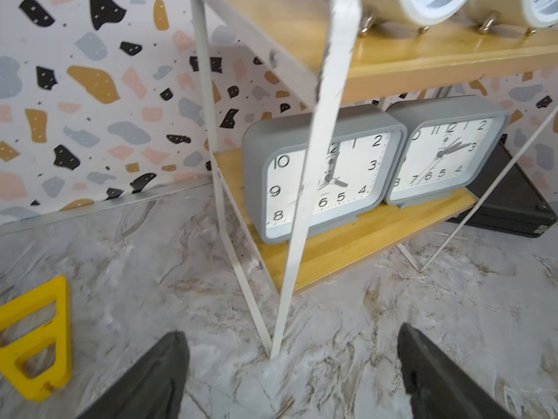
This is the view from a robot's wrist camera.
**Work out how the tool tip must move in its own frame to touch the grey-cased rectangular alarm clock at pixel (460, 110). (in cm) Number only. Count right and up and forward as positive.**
[17.0, 3.9, 21.1]

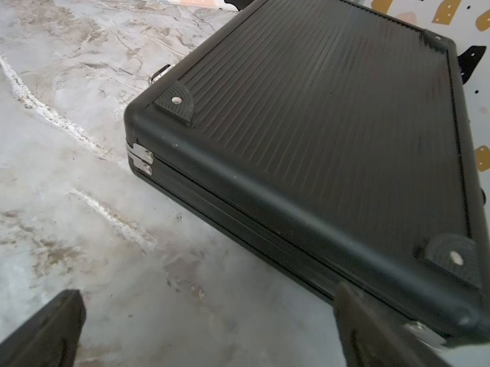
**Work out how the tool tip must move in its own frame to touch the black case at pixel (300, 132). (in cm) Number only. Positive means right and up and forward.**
[5.3, 2.6, 8.4]

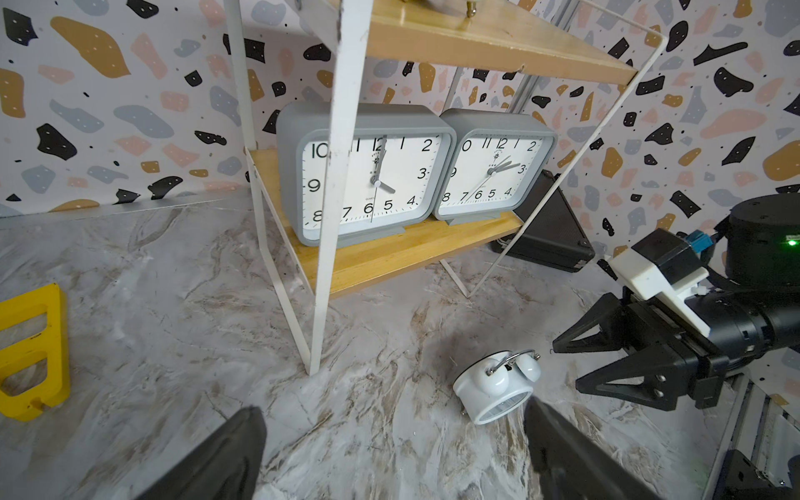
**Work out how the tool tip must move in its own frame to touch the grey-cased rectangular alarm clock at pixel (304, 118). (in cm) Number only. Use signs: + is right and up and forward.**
[-6.0, 8.2, 14.2]

